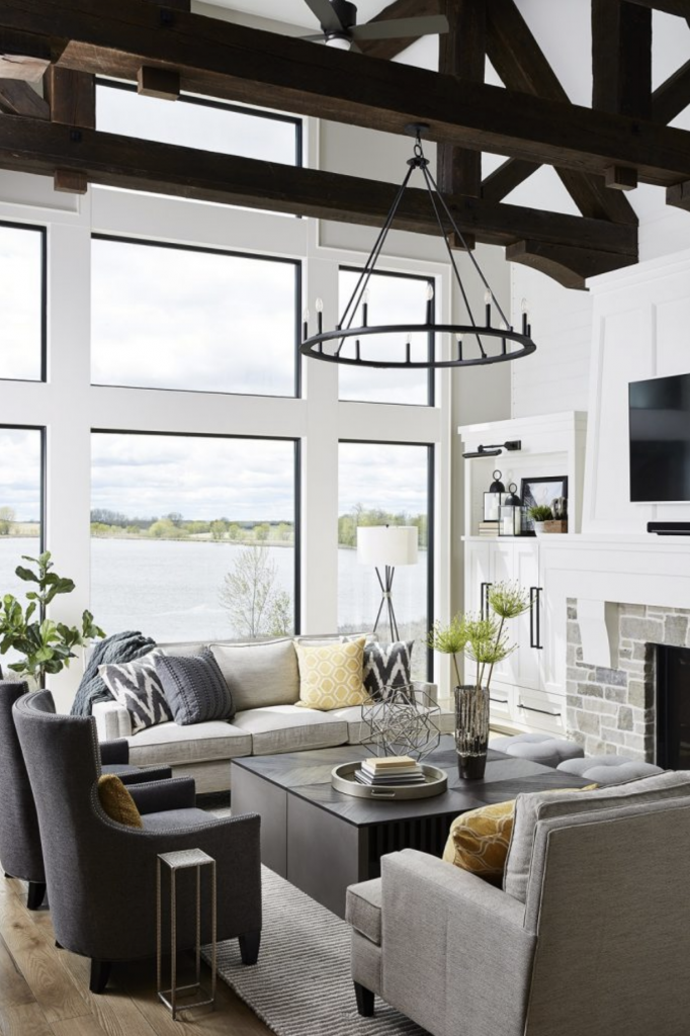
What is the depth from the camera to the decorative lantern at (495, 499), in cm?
807.0
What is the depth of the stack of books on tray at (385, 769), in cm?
424.6
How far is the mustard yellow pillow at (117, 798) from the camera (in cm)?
347.3
